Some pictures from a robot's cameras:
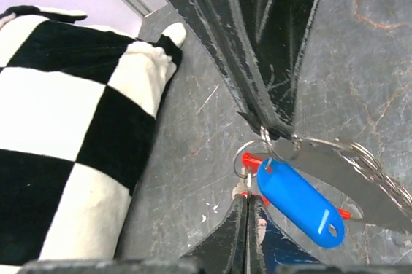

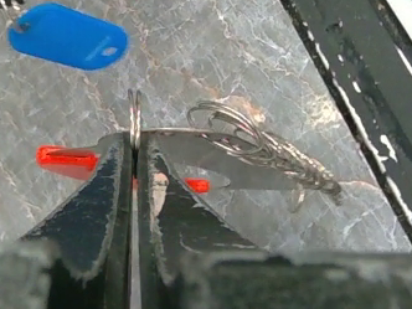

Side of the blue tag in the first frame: right.
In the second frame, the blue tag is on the left.
